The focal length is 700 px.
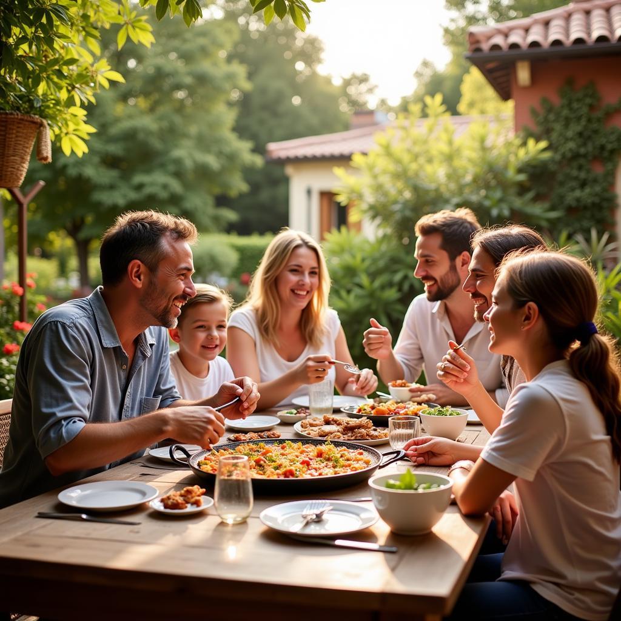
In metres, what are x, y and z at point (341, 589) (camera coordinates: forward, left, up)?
(1.41, -0.06, -0.56)

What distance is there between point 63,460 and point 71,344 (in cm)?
40

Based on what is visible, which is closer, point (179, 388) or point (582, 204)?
point (179, 388)

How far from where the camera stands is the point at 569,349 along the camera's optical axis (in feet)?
6.73

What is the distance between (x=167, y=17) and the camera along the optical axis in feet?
73.9

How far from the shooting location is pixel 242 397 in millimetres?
2725

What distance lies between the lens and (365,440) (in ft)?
8.88

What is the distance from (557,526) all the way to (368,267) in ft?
20.4

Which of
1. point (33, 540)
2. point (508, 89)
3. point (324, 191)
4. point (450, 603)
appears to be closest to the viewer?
point (450, 603)

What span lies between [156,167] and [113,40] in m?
4.22

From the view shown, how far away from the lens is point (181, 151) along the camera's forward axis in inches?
862

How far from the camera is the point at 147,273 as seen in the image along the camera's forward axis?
266 centimetres

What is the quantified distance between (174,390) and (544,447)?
172cm

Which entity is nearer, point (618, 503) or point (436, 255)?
point (618, 503)

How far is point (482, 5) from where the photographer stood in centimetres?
2955

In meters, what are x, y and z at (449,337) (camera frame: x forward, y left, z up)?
(4.25, -0.84, -0.16)

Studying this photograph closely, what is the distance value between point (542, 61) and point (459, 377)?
832 cm

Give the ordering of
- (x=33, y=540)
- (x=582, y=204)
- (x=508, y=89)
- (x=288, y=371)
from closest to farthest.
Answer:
1. (x=33, y=540)
2. (x=288, y=371)
3. (x=582, y=204)
4. (x=508, y=89)

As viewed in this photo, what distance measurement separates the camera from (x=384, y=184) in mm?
8484

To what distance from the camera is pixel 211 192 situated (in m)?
24.6

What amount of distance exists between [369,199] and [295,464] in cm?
666

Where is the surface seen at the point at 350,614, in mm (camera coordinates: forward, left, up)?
(1439, -83, -623)

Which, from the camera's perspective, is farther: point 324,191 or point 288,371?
point 324,191
